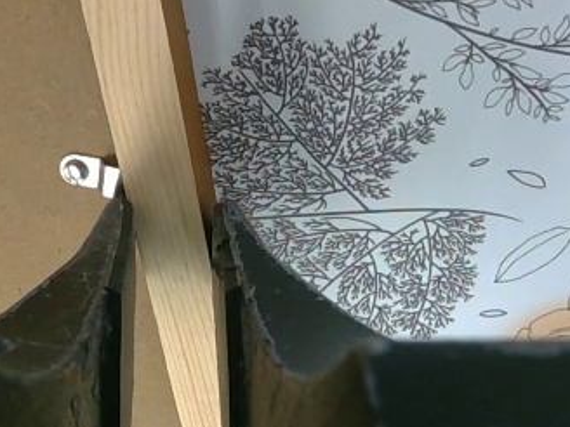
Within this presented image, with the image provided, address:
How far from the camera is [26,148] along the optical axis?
0.502ft

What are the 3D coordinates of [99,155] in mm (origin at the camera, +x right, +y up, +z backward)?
(-43, 13, -154)

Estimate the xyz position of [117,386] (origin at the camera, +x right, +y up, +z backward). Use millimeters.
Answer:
(-22, -23, -91)

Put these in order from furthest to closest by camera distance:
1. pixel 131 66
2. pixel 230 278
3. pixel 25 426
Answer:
pixel 131 66 > pixel 230 278 > pixel 25 426

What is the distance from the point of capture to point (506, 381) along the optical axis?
0.117ft

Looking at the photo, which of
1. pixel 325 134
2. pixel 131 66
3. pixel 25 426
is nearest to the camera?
pixel 25 426

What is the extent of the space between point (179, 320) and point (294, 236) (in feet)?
0.109

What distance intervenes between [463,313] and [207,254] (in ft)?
0.221

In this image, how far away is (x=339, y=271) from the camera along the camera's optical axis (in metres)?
0.171

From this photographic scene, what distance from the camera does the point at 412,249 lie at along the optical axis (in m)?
0.168

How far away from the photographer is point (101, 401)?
0.246 feet

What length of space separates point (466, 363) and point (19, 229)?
0.149m

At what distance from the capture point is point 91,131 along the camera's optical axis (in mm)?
150

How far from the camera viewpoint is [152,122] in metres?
0.135

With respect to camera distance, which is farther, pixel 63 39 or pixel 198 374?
pixel 198 374

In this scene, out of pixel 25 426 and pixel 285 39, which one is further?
pixel 285 39

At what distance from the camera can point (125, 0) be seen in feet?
0.402

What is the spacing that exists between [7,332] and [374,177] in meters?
0.098

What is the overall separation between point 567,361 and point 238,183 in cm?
12.5

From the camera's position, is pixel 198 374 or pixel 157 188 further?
pixel 198 374

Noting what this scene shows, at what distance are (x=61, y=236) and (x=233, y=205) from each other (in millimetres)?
50

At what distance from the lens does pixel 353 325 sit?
0.087 metres

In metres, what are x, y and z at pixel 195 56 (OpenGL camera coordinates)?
(-0.019, 0.034, -0.142)
